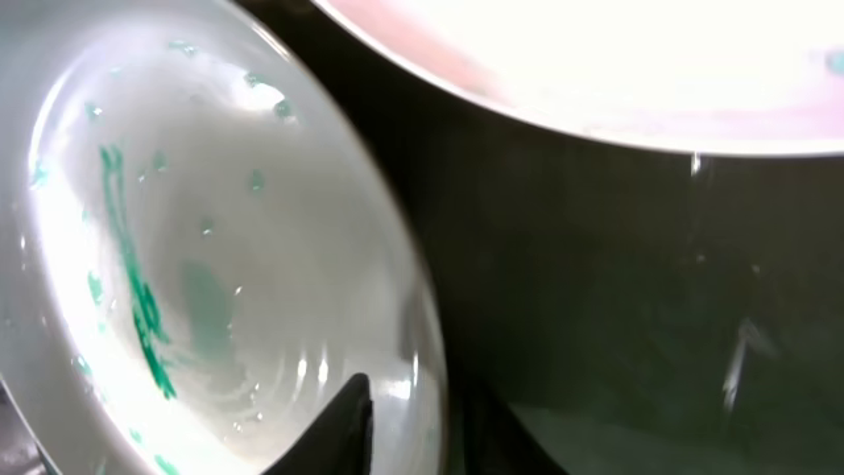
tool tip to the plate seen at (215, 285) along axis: 3.8 cm
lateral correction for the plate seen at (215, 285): Left
